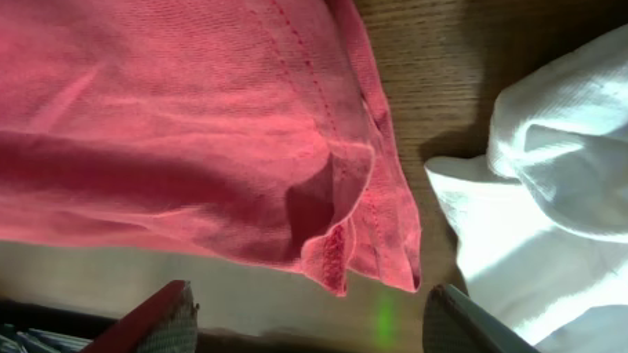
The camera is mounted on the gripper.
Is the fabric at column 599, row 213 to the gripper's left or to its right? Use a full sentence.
To reach the fabric at column 599, row 213, the hand has to go right.
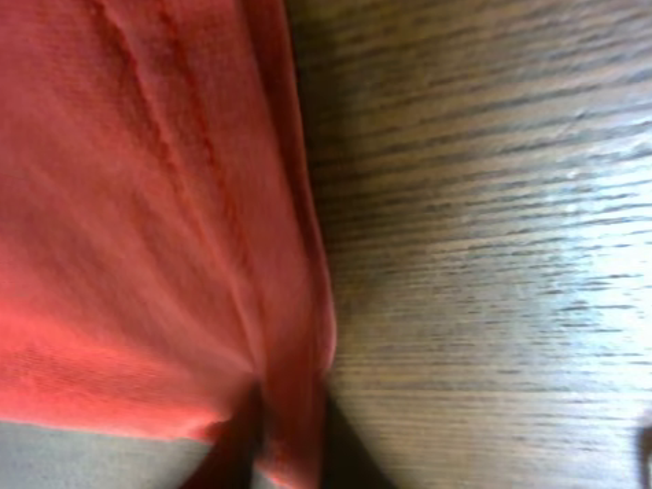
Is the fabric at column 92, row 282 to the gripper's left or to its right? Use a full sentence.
To reach the fabric at column 92, row 282, the hand has to go left.
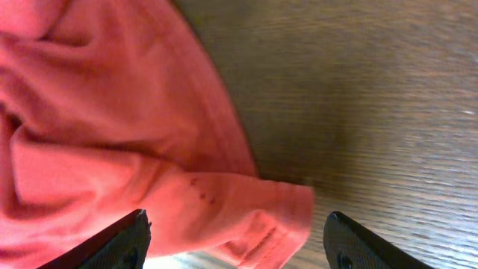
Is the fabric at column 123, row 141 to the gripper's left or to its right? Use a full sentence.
To reach the fabric, the hand has to go left.
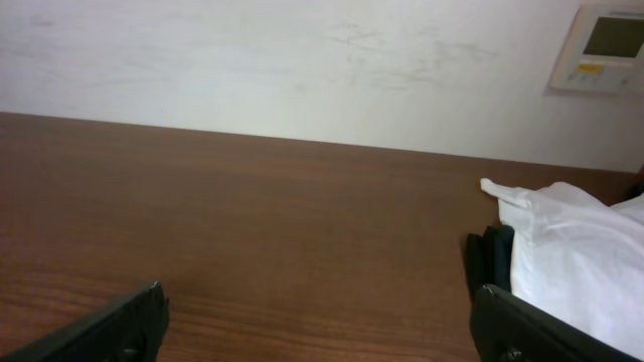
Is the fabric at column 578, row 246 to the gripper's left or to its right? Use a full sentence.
To reach the fabric at column 578, row 246, the hand has to go right.
